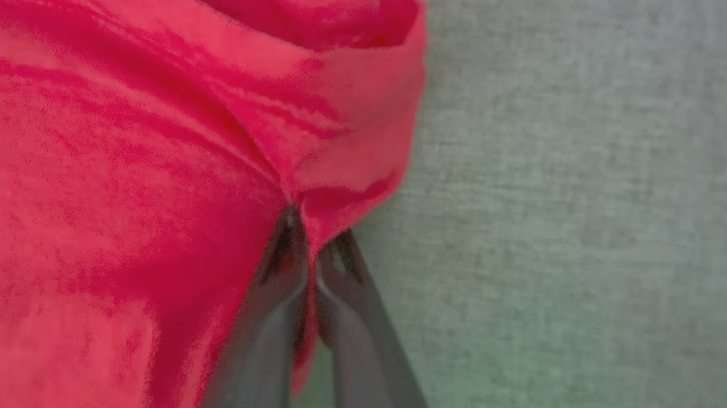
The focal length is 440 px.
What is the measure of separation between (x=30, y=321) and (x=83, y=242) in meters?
0.03

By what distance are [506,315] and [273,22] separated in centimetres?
9.1

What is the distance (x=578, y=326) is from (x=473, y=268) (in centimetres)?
2.7

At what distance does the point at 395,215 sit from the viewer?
0.11 m

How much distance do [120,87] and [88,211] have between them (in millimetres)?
34

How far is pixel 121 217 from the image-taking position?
0.11 meters

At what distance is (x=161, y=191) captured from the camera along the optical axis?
0.11 meters

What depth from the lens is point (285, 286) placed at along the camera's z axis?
8.1 cm

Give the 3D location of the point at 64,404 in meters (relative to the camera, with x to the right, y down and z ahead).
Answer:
(-0.078, 0.053, 0.106)

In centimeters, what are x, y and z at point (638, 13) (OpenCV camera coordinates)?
(6.3, -4.4, 10.8)

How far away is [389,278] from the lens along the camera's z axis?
0.355 feet

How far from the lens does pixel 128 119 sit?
107 millimetres

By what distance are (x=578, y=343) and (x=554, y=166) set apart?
0.135 ft

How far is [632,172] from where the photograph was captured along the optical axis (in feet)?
0.36

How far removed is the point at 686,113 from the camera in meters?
0.11

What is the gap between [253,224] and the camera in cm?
10.9

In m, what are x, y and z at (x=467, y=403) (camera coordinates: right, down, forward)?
(0.024, 0.047, 0.108)

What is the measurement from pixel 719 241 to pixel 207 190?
12.2 cm
